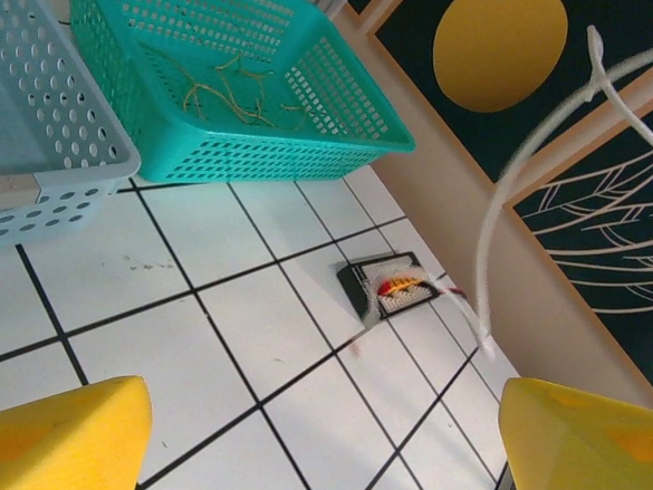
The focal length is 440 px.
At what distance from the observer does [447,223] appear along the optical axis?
0.69m

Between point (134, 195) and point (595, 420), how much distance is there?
354 mm

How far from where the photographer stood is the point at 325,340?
40.6cm

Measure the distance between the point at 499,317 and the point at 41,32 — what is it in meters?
0.65

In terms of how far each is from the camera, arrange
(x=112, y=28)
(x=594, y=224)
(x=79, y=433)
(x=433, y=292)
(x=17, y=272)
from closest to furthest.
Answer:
(x=79, y=433), (x=17, y=272), (x=112, y=28), (x=433, y=292), (x=594, y=224)

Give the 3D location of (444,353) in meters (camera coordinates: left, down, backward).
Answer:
(-0.138, 0.127, -0.520)

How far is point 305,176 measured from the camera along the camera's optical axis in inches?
20.04

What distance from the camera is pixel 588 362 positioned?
24.38 inches

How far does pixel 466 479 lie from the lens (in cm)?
42.3

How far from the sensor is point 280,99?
59.3 cm

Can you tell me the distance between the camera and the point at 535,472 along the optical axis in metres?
0.08

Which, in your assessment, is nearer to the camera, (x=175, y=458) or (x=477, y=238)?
(x=175, y=458)

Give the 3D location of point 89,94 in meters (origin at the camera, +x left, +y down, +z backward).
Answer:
(0.151, -0.096, -0.275)

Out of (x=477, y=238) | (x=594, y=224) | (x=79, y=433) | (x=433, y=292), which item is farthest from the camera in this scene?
(x=477, y=238)

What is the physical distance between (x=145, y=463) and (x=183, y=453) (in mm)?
24

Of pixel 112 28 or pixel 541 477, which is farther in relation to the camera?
pixel 112 28

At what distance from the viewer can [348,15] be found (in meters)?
0.72

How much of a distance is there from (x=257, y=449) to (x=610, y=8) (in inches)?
24.58

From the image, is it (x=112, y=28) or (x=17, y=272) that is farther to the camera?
(x=112, y=28)

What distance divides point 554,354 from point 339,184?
0.40 m

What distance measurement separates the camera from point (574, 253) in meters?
0.60

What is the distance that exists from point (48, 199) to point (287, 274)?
0.22 m

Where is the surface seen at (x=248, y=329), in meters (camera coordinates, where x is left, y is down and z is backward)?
(0.063, 0.069, -0.357)
